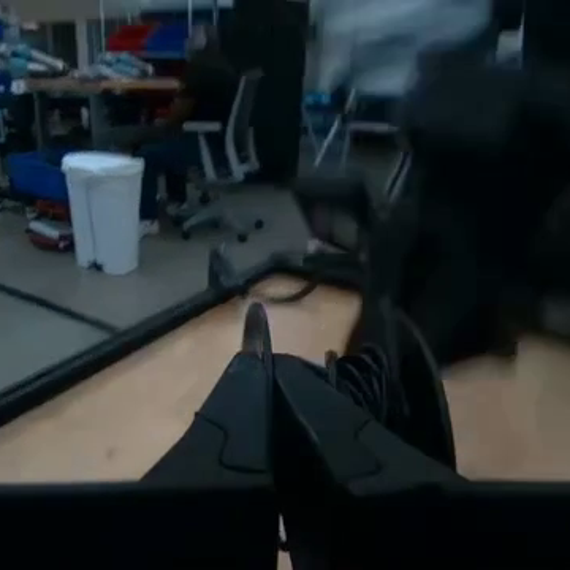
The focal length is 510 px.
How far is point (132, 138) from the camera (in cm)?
343.6
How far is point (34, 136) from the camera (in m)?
3.68
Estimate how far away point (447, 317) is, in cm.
19.4
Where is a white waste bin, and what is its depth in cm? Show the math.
Location: (102, 173)
Edge pixels: (71, 212), (137, 214)
Apparent span = √((137 - 71)² + (214 - 212)²) = 66 px
Actual span ≈ 38.0 cm
Distance from the camera = focal length · actual span / apparent span = 510 · 38.0 / 66 = 293.6 cm
